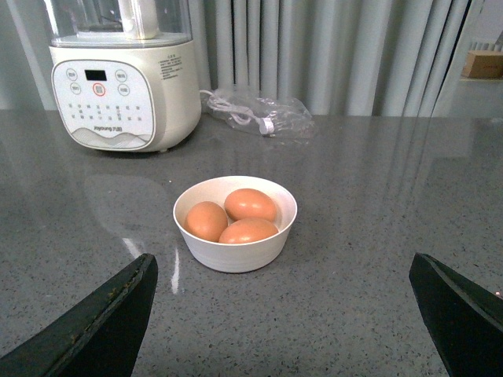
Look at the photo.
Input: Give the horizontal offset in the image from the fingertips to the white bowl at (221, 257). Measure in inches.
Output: For the white bowl at (221, 257): 1.4 in left.
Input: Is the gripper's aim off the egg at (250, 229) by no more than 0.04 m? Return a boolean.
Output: False
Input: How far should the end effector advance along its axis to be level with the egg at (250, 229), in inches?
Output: 5.8 in from the fingertips.
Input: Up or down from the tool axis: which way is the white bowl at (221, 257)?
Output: The gripper should go down.
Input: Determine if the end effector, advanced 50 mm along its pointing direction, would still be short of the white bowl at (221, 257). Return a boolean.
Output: True
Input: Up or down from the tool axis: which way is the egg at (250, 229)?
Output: The gripper should go down.
